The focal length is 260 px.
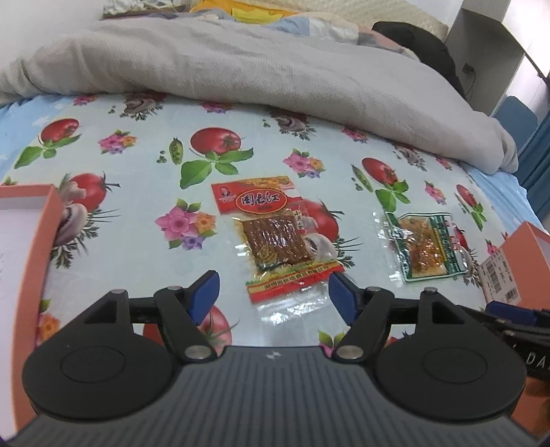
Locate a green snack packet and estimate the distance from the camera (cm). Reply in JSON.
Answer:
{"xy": [425, 248], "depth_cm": 29.7}

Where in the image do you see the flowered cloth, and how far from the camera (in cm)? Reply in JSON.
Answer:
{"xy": [138, 179], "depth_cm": 25.6}

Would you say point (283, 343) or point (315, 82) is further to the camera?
point (315, 82)

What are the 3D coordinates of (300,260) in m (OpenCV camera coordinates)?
(0.025, 0.043, 0.244)

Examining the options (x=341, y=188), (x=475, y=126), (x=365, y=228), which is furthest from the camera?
(x=475, y=126)

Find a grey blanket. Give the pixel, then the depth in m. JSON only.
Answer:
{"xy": [241, 69], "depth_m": 0.369}

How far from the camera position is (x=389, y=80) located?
0.523 metres

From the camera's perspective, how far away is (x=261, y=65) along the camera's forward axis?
1.249 feet

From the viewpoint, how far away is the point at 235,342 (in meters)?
0.177

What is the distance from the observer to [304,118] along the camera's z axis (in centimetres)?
44.1

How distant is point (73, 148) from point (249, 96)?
285 mm

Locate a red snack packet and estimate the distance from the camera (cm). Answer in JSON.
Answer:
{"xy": [275, 237], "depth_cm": 25.1}

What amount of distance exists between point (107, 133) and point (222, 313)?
0.292 metres

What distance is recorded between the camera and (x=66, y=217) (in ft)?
0.652

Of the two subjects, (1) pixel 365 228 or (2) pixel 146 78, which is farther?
(2) pixel 146 78

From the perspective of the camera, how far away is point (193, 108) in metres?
0.377

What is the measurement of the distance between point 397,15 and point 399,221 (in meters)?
1.813

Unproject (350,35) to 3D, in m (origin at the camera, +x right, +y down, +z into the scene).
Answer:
(0.256, -0.612, 0.688)

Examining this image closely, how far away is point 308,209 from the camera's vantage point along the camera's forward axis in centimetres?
29.0

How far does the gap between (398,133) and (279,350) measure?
517 mm

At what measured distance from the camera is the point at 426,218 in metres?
0.338
